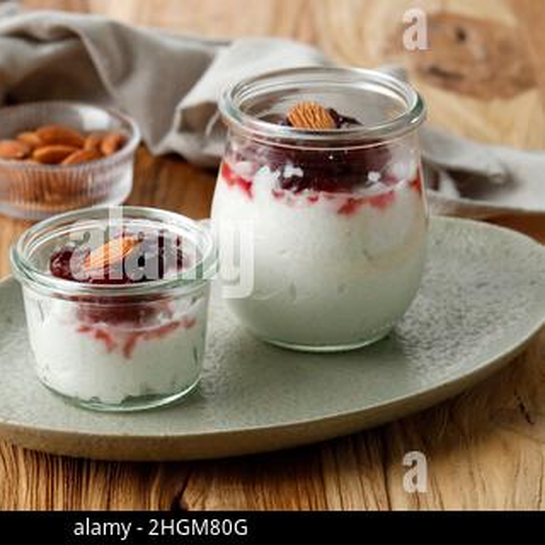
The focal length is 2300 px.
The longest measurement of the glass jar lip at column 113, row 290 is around seven centimetres.
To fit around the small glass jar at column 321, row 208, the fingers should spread seven centimetres.
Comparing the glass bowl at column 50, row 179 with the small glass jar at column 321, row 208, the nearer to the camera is the small glass jar.
